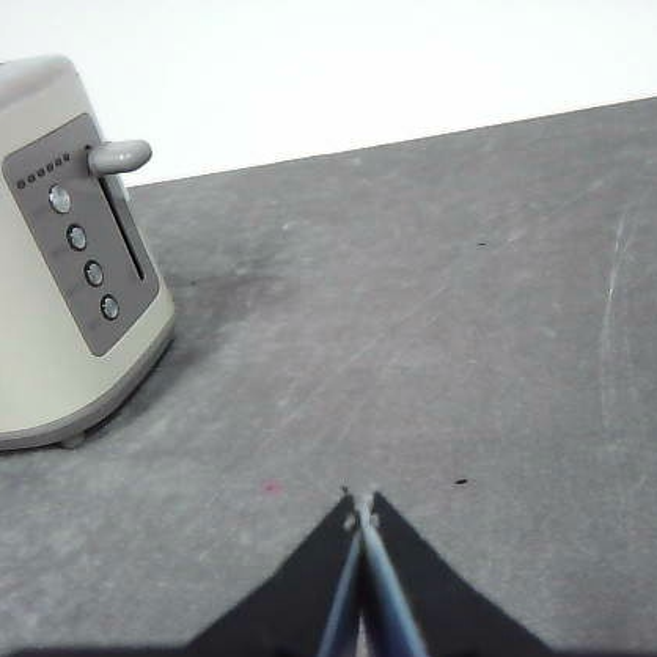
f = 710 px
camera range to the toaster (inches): 13.4
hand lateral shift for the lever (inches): left 5.2
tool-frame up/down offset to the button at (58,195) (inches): up 1.1
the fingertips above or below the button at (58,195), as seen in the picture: below
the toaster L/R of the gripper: left
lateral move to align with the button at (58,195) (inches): left 6.0
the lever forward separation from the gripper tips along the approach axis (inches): 11.1
